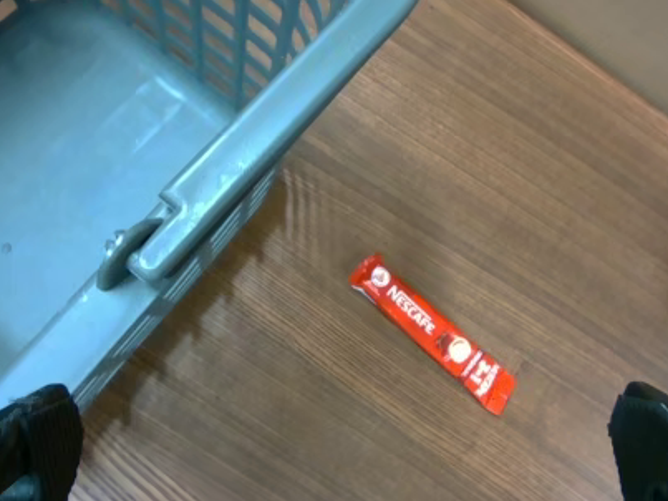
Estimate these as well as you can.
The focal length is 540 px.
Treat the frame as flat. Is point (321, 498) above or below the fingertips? Below.
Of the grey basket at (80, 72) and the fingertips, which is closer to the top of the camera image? The grey basket at (80, 72).
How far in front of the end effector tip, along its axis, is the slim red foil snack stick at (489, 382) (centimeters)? 25.1 centimeters.
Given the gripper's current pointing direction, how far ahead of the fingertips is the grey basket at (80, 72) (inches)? 13.5 inches.
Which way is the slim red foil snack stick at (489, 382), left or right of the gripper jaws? Right.
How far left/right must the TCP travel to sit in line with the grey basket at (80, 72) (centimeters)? 20.4 centimeters left.
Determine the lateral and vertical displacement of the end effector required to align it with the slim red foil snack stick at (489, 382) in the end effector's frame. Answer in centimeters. 10.9 centimeters right, 22.3 centimeters down.
